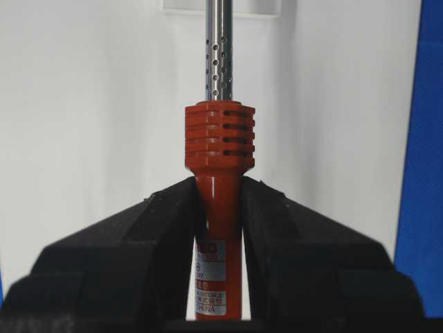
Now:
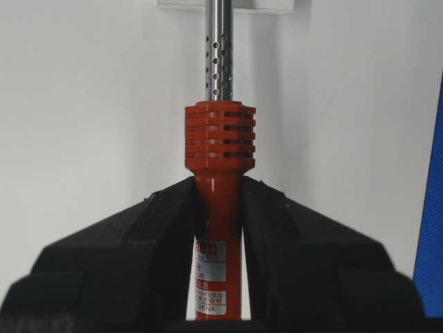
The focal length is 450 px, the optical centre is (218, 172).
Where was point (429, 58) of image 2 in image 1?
[404, 64]
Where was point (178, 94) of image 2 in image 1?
[178, 88]
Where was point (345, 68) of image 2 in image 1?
[329, 70]
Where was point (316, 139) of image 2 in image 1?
[302, 133]
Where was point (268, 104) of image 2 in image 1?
[258, 100]
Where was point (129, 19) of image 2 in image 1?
[136, 19]
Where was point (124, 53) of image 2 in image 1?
[131, 50]
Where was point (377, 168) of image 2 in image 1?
[356, 162]
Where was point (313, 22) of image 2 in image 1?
[301, 28]
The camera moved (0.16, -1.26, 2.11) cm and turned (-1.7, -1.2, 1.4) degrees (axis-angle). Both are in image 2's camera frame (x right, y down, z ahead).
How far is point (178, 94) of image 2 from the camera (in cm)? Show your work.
Same point in image 1: (178, 88)
Lens distortion: small
Corrected for the turn = (178, 88) rotated by (1.7, 1.2, -1.4) degrees = (185, 75)
Parallax in y = 75 - 94 = -19 px
Pixels from centre = 75 - 172 = -97 px
Depth = (focal length · move down - pixels from centre · move ahead) / parallax = (450 · (-1.26) - (-97) · 2.11) / (-19) = (-567 - (-204.67)) / (-19) = -362.33 / (-19) = 19.1 cm
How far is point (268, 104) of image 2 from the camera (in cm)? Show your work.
Same point in image 1: (258, 100)
Lens distortion: small
Corrected for the turn = (258, 100) rotated by (1.7, 1.2, -1.4) degrees = (266, 85)
Parallax in y = 85 - 104 = -19 px
Pixels from centre = 85 - 172 = -87 px
Depth = (focal length · move down - pixels from centre · move ahead) / parallax = (450 · (-1.26) - (-87) · 2.11) / (-19) = (-567 - (-183.57)) / (-19) = -383.43 / (-19) = 20.2 cm
